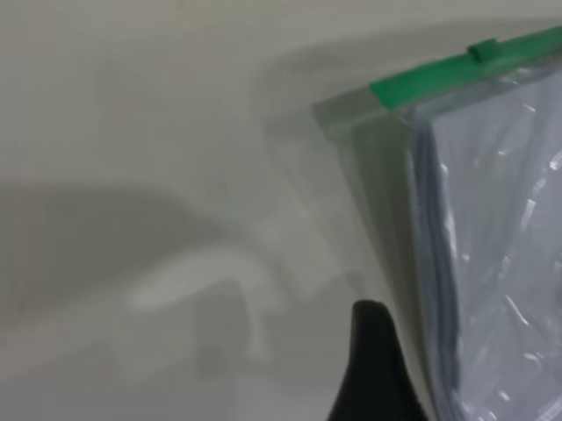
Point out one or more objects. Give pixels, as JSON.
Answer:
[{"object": "zipper", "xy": [457, 71]}]

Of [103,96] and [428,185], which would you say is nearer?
[103,96]

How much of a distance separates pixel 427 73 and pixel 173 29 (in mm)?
100

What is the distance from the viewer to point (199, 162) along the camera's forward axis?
0.190m

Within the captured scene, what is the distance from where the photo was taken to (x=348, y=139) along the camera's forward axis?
21.7 centimetres

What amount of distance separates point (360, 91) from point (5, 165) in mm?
133

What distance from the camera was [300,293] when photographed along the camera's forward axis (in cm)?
20.0

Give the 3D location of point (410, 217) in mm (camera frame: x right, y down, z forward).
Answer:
(51, 0, 223)

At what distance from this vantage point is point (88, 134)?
176mm

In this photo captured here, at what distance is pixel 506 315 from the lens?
0.226 metres

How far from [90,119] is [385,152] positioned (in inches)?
4.52

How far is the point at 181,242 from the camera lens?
184 mm

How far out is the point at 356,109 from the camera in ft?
0.720

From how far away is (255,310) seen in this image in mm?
192

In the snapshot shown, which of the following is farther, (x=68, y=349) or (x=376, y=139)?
(x=376, y=139)

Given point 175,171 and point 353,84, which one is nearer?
point 175,171

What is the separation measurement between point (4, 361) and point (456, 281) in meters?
0.159

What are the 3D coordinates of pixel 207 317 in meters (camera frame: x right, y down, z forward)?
(-0.027, 0.035, 0.185)
